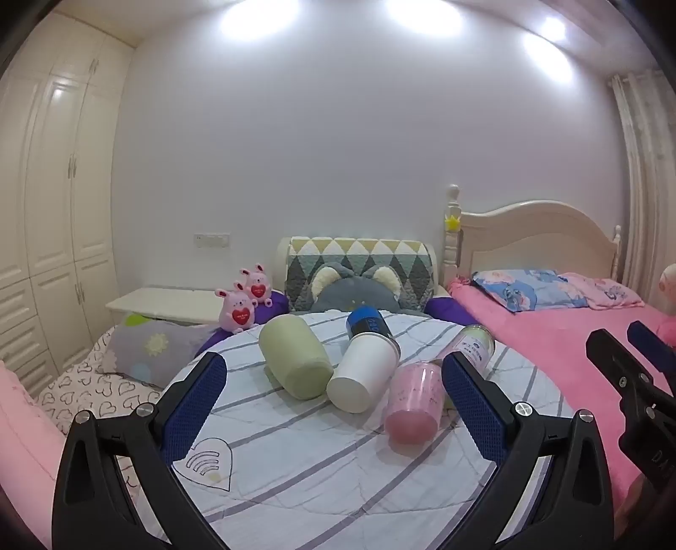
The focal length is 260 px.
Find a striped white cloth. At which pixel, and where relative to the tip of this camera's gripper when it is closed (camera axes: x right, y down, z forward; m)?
(295, 456), offset (-0.035, 0.133, 0.071)

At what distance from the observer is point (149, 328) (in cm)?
93.3

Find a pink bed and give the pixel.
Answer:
(562, 338)

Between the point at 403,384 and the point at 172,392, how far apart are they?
0.219 metres

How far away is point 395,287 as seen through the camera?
1.028 m

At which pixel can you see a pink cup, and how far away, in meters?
(414, 401), 0.214 meters

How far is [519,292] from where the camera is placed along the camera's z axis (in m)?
0.932

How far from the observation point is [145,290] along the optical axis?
1.384 metres

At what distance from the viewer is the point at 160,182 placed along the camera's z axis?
126.1cm

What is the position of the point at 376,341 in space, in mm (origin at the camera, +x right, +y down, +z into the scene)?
(54, 78, 312)

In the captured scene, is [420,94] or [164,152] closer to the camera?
[420,94]

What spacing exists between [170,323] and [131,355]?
9.83 inches

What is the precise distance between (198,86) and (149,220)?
89.3 cm

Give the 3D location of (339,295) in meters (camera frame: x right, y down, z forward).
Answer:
(0.026, 0.068, 0.994)

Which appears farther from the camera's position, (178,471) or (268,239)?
(268,239)

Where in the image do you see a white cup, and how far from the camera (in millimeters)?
(363, 374), 263 millimeters

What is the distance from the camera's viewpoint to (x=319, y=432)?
0.777ft

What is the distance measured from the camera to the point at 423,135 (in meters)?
1.118

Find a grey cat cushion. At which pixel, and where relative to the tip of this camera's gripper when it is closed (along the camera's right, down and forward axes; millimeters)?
[355, 288], offset (86, 7, 870)

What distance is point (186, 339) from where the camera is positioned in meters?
0.908

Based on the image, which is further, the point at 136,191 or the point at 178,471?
the point at 136,191

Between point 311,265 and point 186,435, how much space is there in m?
1.071

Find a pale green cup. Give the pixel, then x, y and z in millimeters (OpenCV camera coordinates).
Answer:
(293, 358), at (-45, 91, 284)
